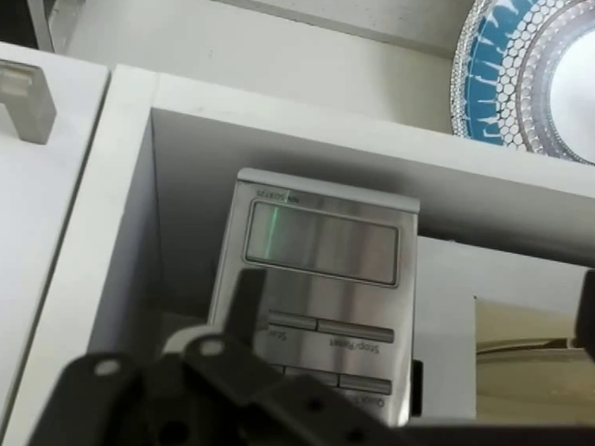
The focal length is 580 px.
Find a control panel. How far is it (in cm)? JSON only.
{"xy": [331, 299], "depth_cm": 24.9}
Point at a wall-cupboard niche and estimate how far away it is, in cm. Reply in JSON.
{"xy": [212, 146], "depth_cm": 27.5}
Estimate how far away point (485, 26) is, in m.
0.65
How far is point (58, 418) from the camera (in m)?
0.09
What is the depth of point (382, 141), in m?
0.27
